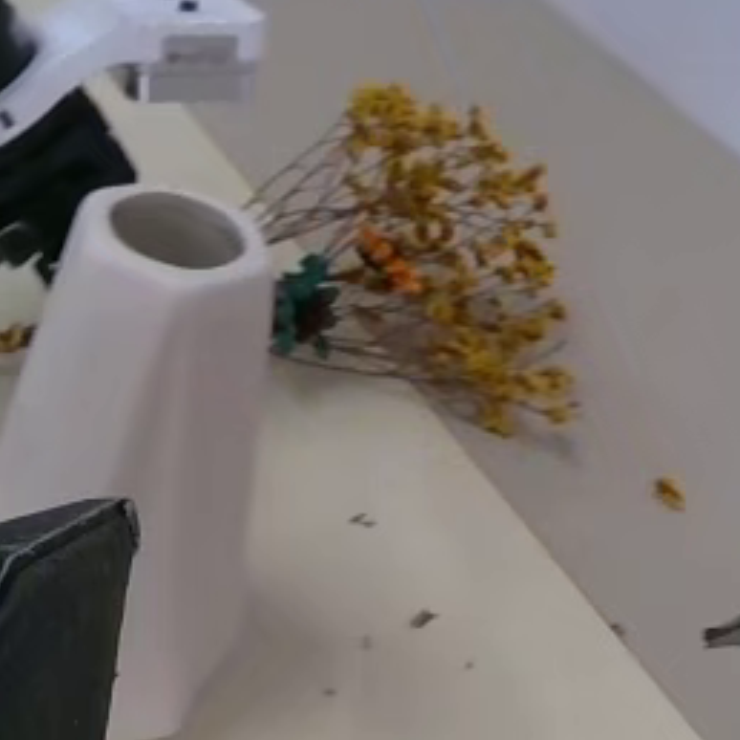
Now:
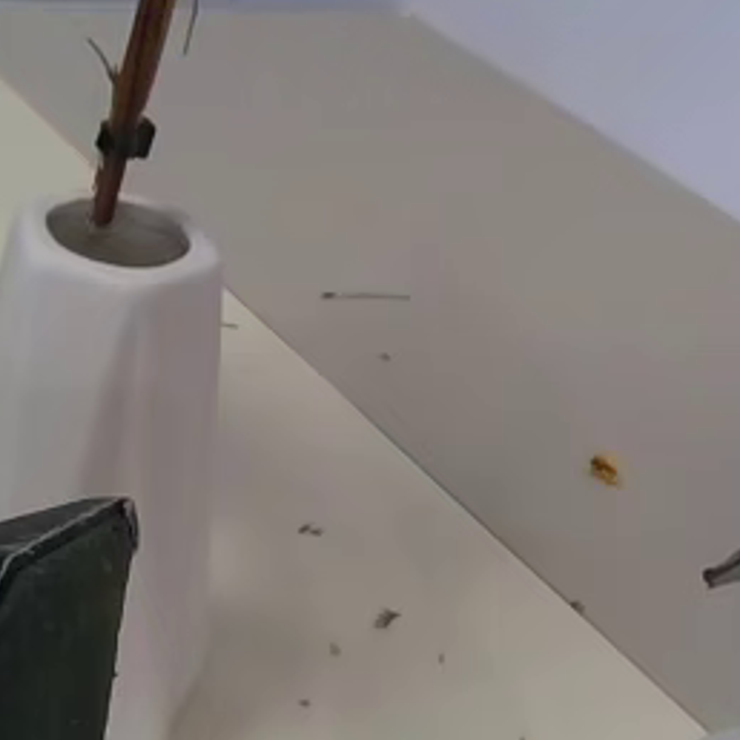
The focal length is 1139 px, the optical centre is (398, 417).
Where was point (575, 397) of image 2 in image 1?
[652, 414]
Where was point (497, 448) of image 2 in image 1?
[563, 459]
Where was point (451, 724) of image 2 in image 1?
[470, 731]
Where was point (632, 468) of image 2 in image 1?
[696, 496]
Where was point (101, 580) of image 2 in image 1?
on the gripper
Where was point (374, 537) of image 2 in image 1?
[424, 536]
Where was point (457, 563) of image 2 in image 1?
[503, 571]
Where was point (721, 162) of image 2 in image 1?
out of view
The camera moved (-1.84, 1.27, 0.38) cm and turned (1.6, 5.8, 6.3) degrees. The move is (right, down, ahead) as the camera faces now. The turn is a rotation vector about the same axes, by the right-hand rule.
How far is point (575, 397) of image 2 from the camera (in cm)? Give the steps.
In image 1: (652, 414)
Lens distortion: small
Without the rotation = (652, 414) rotated by (-1.6, -5.8, -6.3) degrees = (533, 424)
Shift in x = 533 − 575 = -42 px
Pixels from centre = 533 − 398 = 135 px
Depth = (focal length × move right − pixels from centre × move ahead) ÷ shift = (1139 × (-1.84) − 135 × 0.38) ÷ (-42) = (-2095.76 − 51.3) ÷ (-42) = -2147.06 ÷ (-42) = 51.1 cm
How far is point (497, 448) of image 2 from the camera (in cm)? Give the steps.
In image 1: (563, 459)
Lens distortion: small
Without the rotation = (563, 459) rotated by (-1.6, -5.8, -6.3) degrees = (452, 478)
Shift in x = 452 − 497 = -45 px
Pixels from centre = 452 − 398 = 54 px
Depth = (focal length × move right − pixels from centre × move ahead) ÷ shift = (1139 × (-1.84) − 54 × 0.38) ÷ (-45) = (-2095.76 − 20.52) ÷ (-45) = -2116.28 ÷ (-45) = 47.0 cm
